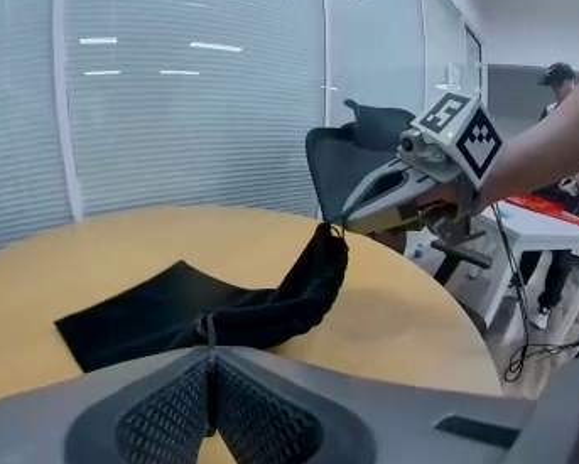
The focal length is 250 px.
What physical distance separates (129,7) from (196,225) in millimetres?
739

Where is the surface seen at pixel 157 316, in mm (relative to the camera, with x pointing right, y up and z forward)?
(-172, -119, 304)

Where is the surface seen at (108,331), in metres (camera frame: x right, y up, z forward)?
(-0.220, -0.133, 0.256)

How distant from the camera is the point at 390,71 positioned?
1423mm

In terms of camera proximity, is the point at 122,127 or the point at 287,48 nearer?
the point at 122,127

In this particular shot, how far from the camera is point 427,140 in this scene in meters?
0.29

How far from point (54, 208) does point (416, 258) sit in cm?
237.7

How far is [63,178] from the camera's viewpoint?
1.849 ft

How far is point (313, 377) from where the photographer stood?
0.08m

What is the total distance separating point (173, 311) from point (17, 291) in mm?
296

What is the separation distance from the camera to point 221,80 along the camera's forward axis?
2.653ft

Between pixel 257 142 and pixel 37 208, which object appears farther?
pixel 257 142

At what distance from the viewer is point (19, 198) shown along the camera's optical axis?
48.4 cm

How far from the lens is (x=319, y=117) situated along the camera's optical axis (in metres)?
1.16

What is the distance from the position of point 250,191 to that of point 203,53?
56.2 cm

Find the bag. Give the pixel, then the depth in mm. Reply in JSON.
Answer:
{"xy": [151, 321], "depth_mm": 292}

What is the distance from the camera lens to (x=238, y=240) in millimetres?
582

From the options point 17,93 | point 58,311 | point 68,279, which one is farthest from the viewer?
point 17,93
